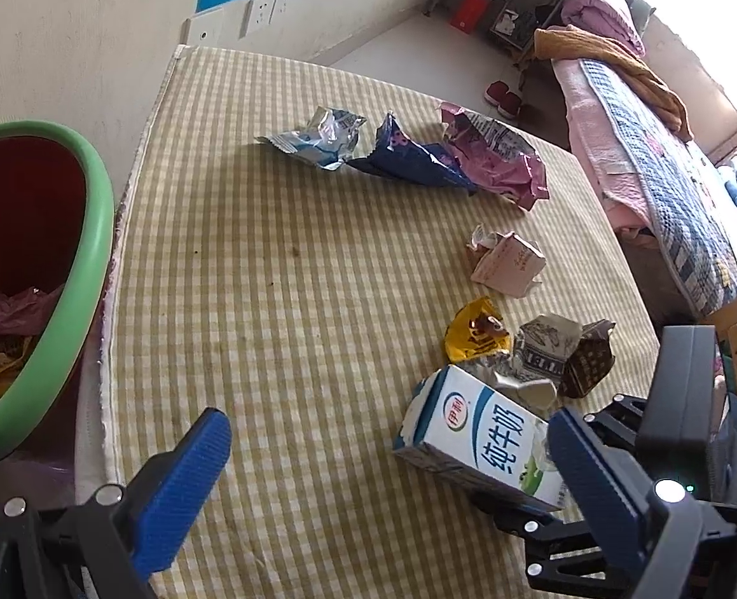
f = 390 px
Say the depth of the checked tablecloth at 278,294. No need to be exact. Reply in plain English.
Answer:
The checked tablecloth at 278,294 sits 24 cm from the camera.
Is the surface at 406,183 more than 26 cm from where the picture was taken? (Y/N)
Answer:
Y
Which is more close to camera, the surface at 259,312 or the surface at 495,13? Reply in plain English.
Answer:
Between the surface at 259,312 and the surface at 495,13, the lens is nearest to the surface at 259,312.
am i right that the surface at 494,582 is further from camera than the surface at 661,510
(Y/N)
Answer:
Y
Give me the range from the camera to the surface at 404,154. No need to be exact. Reply in plain English.
Answer:
The camera depth at the surface at 404,154 is 27 cm.
Would you say the surface at 631,444 lies more than 40 cm from where the camera is? (Y/N)
Answer:
N
Measure the checked tablecloth at 278,294 to the surface at 259,312, straight line. No need to be exact. Reply in plain English.
Answer:
The distance separating the checked tablecloth at 278,294 and the surface at 259,312 is roughly 2 cm.
Distance, the surface at 406,183 to the surface at 495,13? No need to be exact. Reply in plain English.
Answer:
From the surface at 406,183 to the surface at 495,13 it is 239 cm.
